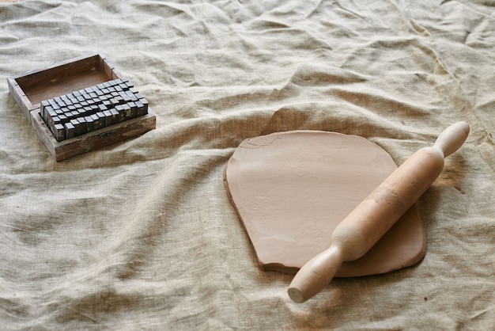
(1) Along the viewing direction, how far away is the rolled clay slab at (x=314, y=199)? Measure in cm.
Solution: I'd say 137.2 cm.
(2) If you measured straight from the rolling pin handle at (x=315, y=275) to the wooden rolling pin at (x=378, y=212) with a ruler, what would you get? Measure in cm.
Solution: They're about 15.1 cm apart.
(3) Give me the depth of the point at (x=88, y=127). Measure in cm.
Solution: It's about 146.5 cm away.
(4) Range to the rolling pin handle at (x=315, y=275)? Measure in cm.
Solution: 119.0 cm from the camera.
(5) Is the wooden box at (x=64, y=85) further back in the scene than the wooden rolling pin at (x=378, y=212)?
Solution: Yes.
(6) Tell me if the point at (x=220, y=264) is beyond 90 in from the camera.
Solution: No.
